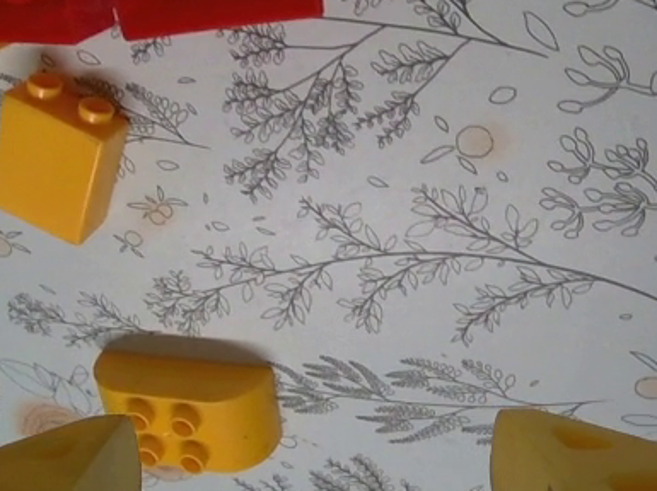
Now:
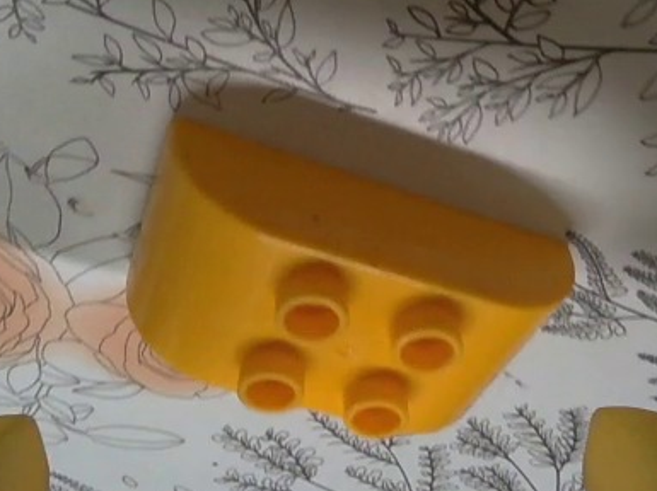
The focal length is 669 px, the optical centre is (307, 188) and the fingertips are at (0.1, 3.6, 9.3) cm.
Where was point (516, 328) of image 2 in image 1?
[240, 412]
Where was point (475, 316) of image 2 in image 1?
[200, 410]
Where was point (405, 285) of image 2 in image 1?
[167, 401]
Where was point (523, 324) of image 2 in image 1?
[247, 410]
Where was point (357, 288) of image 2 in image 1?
[152, 406]
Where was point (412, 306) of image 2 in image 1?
[174, 409]
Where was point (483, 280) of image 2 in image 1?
[196, 392]
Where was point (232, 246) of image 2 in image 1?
[109, 398]
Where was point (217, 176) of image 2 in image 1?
[106, 372]
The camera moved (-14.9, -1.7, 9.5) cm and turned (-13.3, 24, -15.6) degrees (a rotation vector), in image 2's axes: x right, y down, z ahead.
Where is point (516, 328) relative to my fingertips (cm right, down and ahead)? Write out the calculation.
In image 1: (240, 412)
Lens distortion: small
Without the rotation = (240, 412) rotated by (13.3, -24, 15.6) degrees = (-107, 200)
Shift in x = -107 − 516 = -623 px
Pixels from centre = -107 − 307 = -414 px
Depth = (focal length × move right − pixels from centre × move ahead) ÷ shift = (669 × (-14.9) − (-414) × 9.5) ÷ (-623) = (-9968.1 − (-3933)) ÷ (-623) = -6035.1 ÷ (-623) = 9.7 cm
Right of the camera = (x − centre x) × depth ÷ focal length = (516 − 307) × 9.7 ÷ 669 = 3.0 cm
Down from the camera = (y − centre y) × depth ÷ focal length = (328 − 188) × 9.7 ÷ 669 = 2.0 cm
From the fingertips = (right, down, depth) − fingertips = (3.0, 2.0, 9.7) − (0.1, 3.6, 9.3) = (2.9, -1.6, 0.4) cm
If I closed now, would that point be between the fingertips? maybe
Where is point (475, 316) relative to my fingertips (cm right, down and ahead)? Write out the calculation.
In image 1: (200, 410)
Lens distortion: small
Without the rotation = (200, 410) rotated by (13.3, -24, 15.6) degrees = (-159, 189)
Shift in x = -159 − 475 = -634 px
Pixels from centre = -159 − 307 = -466 px
Depth = (focal length × move right − pixels from centre × move ahead) ÷ shift = (669 × (-14.9) − (-466) × 9.5) ÷ (-634) = (-9968.1 − (-4427)) ÷ (-634) = -5541.1 ÷ (-634) = 8.7 cm
Right of the camera = (x − centre x) × depth ÷ focal length = (475 − 307) × 8.7 ÷ 669 = 2.2 cm
Down from the camera = (y − centre y) × depth ÷ focal length = (316 − 188) × 8.7 ÷ 669 = 1.7 cm
From the fingertips = (right, down, depth) − fingertips = (2.2, 1.7, 8.7) − (0.1, 3.6, 9.3) = (2.1, -1.9, -0.6) cm
If I closed now, would that point be between the fingertips? no
